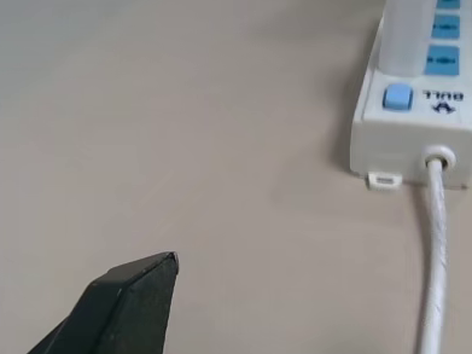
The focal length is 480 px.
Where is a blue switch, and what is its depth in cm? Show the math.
Position in the image: (443, 63)
Edge pixels: (427, 60), (459, 60)
Size in pixels = 459 - 427 = 32 px
Physical size: about 1.5 cm
Depth = focal length * physical size / size in pixels = 480 * 1.5 / 32 = 22.5 cm
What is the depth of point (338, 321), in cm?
17.2
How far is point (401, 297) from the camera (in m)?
0.179
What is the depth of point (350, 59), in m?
0.309
